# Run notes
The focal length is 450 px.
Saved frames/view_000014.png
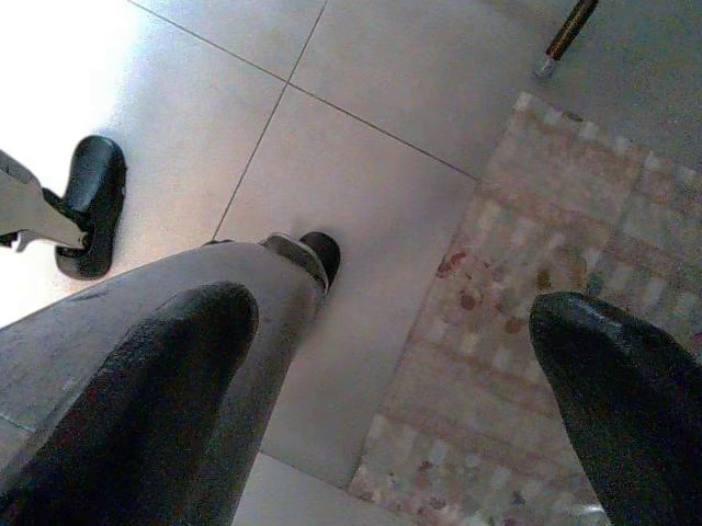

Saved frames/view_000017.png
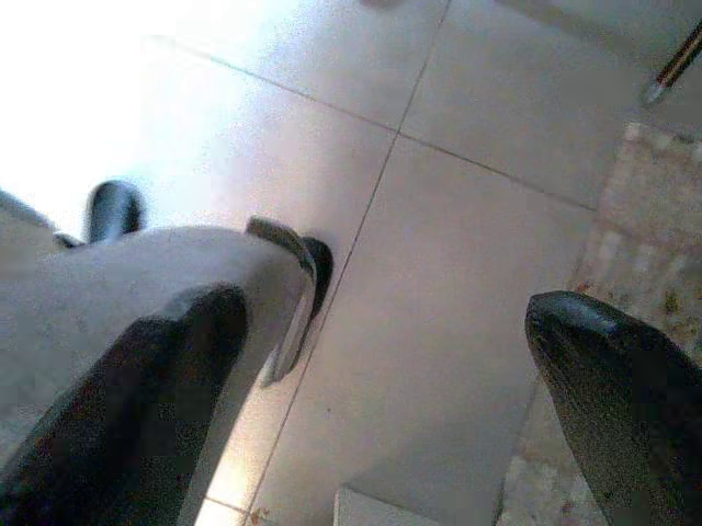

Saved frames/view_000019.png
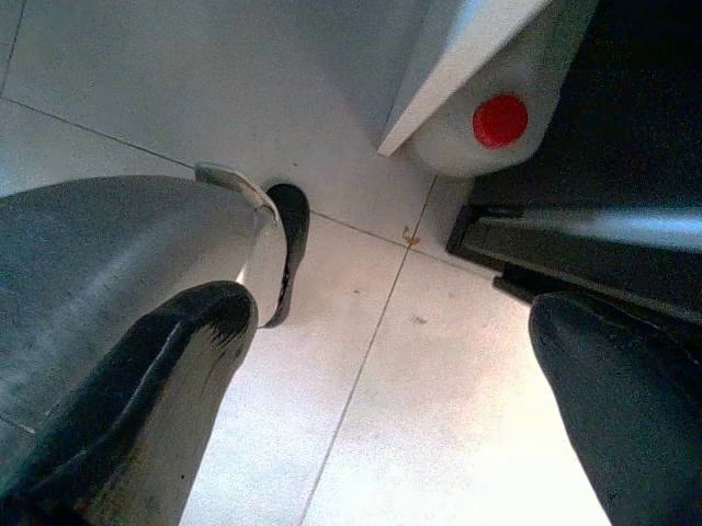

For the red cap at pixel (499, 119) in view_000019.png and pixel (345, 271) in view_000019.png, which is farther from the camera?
pixel (345, 271) in view_000019.png
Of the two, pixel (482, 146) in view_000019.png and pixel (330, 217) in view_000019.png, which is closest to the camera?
pixel (482, 146) in view_000019.png
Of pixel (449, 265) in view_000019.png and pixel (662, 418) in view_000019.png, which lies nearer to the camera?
pixel (662, 418) in view_000019.png
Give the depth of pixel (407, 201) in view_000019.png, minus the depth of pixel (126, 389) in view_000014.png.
554 mm
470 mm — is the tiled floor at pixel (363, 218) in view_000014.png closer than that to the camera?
no
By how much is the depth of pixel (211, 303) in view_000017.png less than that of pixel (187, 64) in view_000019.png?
485 mm
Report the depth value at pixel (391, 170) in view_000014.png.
596 mm
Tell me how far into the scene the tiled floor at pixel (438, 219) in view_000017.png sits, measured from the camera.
600 mm
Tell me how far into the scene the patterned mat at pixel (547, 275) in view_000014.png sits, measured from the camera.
612 mm
